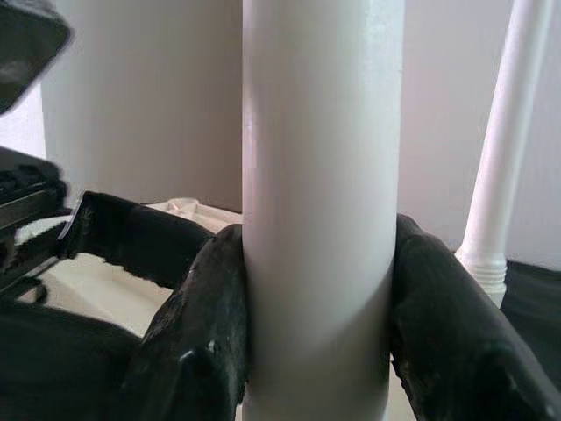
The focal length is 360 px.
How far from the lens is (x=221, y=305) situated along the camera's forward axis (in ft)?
0.200

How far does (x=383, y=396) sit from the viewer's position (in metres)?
0.075

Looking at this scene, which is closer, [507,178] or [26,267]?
[26,267]

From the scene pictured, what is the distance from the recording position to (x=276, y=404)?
0.072 metres

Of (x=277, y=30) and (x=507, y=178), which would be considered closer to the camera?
(x=277, y=30)

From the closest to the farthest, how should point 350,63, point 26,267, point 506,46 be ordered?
point 350,63
point 26,267
point 506,46

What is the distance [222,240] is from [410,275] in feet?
0.130

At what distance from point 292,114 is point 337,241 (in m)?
0.024

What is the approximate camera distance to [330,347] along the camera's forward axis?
0.220 feet

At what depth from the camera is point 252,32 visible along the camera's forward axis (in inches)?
2.71

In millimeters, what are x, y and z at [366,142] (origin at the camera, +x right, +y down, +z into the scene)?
(16, -12, 65)

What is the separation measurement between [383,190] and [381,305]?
0.073 ft

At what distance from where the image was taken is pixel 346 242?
0.214 ft

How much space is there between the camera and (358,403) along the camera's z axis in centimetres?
7.1

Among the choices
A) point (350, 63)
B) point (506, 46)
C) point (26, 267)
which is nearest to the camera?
point (350, 63)

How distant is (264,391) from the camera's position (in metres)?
0.073

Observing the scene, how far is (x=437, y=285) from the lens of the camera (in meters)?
0.062

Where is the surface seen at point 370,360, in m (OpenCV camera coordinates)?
(0.018, 0.030, 0.070)

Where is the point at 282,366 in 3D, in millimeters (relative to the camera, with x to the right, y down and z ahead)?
(0, 31, 69)

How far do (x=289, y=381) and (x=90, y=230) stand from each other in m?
0.108

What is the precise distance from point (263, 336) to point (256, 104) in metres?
0.045

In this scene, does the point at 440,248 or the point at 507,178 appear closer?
the point at 440,248
